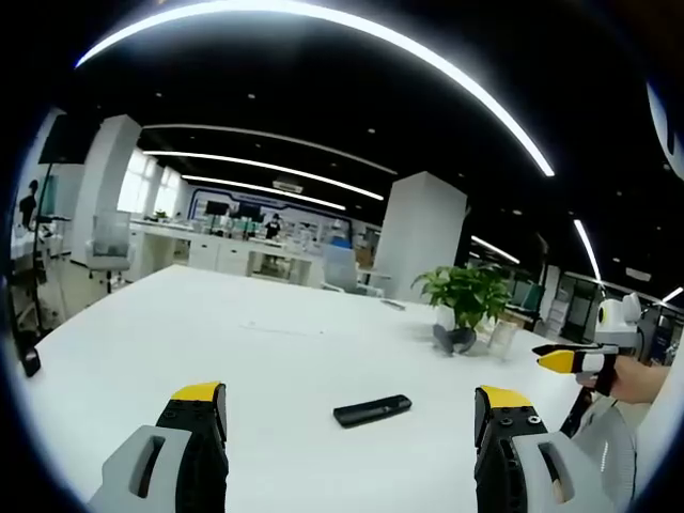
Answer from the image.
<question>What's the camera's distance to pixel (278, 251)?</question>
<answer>Approx. 2.34 m.</answer>
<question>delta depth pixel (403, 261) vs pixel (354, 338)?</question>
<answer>Approx. 2.12 m.</answer>
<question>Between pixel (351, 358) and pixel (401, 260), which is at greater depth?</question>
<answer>Pixel (401, 260).</answer>
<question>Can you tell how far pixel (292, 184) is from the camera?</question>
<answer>Approx. 4.20 m.</answer>
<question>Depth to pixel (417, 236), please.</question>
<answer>Approx. 2.73 m.</answer>
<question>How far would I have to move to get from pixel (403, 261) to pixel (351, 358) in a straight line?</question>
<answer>Approx. 2.37 m.</answer>
